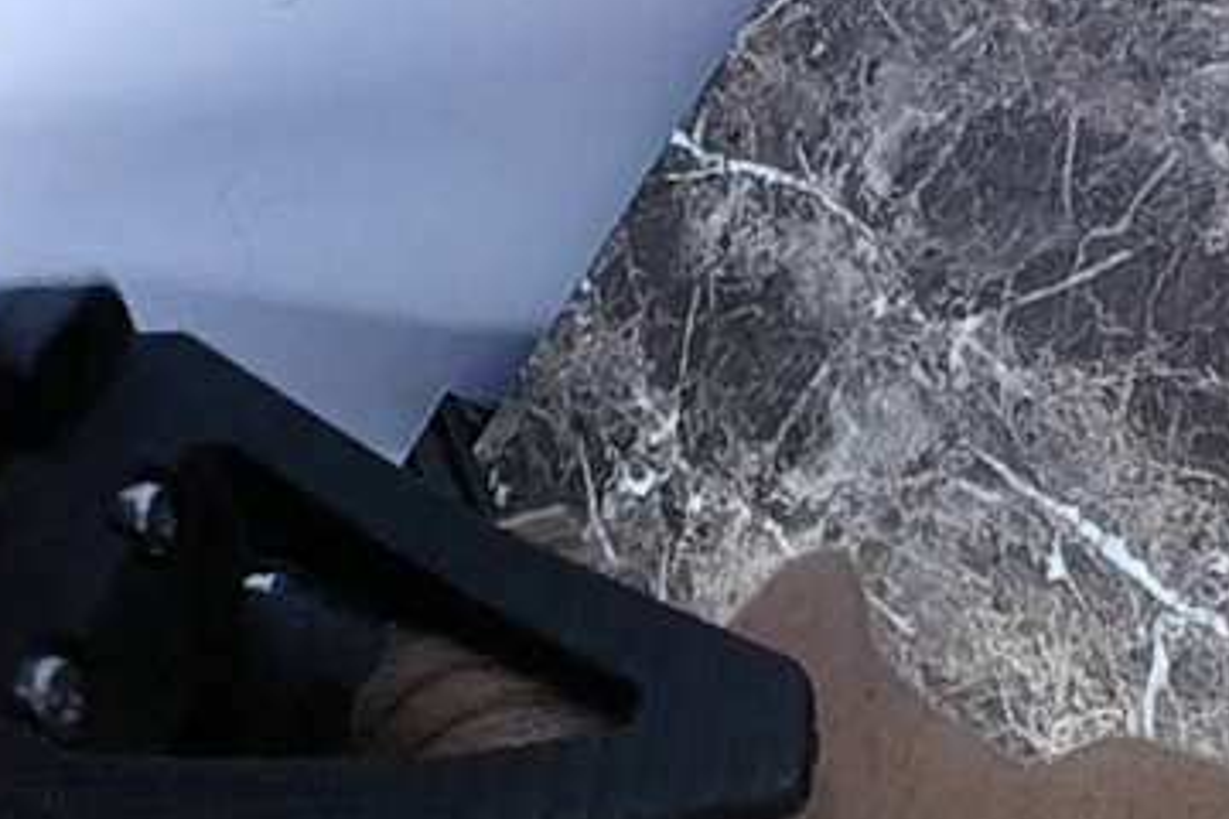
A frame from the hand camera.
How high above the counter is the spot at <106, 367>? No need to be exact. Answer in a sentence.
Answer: The spot at <106, 367> is 26 cm above the counter.
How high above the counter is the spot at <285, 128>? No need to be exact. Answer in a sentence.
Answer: Measured up from the counter, the spot at <285, 128> is at 15 cm.
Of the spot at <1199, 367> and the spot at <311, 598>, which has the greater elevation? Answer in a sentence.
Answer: The one that's higher is the spot at <311, 598>.
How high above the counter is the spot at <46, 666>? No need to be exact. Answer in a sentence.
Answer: The spot at <46, 666> is 26 cm above the counter.
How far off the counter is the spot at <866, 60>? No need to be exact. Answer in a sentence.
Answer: Relative to the counter, the height of the spot at <866, 60> is 0 cm.
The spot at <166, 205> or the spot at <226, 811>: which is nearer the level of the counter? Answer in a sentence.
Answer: The one that's lower is the spot at <166, 205>.
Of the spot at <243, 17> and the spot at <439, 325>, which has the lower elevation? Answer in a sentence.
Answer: The one that's lower is the spot at <439, 325>.
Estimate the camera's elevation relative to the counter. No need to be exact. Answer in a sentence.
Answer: The camera is 28 cm above the counter.
